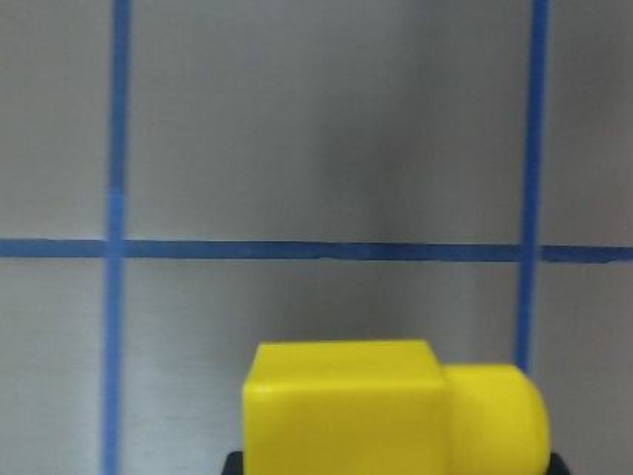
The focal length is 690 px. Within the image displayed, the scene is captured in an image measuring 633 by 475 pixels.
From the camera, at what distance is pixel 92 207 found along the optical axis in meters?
0.389

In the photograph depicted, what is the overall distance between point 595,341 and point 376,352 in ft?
1.022

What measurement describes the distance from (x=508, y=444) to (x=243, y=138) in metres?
0.285

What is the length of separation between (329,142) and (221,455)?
192mm

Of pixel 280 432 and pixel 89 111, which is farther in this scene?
pixel 89 111

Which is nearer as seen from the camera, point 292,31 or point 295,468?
point 295,468

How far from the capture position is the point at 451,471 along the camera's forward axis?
13.5cm

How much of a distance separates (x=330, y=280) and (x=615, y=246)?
6.87 inches

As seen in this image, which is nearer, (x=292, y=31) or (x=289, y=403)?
(x=289, y=403)

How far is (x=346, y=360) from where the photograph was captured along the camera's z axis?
14.0cm

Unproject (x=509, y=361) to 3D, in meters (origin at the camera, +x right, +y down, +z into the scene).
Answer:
(0.116, 0.075, 0.410)

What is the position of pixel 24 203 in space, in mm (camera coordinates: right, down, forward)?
(-161, -19, 387)

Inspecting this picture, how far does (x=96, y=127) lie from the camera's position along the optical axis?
0.386 m

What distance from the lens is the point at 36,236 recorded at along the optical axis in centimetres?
38.8

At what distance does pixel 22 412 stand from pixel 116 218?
122 millimetres

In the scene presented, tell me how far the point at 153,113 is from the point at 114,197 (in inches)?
2.04

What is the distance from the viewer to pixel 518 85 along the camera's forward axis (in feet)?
1.305

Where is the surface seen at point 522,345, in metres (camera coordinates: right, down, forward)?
(0.124, 0.065, 0.409)

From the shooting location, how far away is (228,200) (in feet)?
1.289

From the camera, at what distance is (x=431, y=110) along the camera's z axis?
39.6cm

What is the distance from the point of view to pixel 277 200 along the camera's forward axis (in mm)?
394
